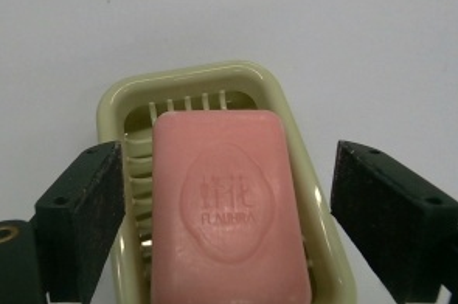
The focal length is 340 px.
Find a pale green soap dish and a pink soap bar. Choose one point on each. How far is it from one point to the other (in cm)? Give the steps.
Pale green soap dish: pixel (232, 86), depth ≈ 16.1 cm
Pink soap bar: pixel (230, 275), depth ≈ 10.5 cm
Offset across the image ≈ 6.9 cm
Depth offset = 16.1 - 10.5 = 5.6 cm
Distance = √(offset across the image² + depth offset²) = √(6.9² + 5.6²) = 8.9 cm
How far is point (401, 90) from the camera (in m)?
0.19
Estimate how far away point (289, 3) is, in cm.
21.7
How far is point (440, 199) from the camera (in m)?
0.07
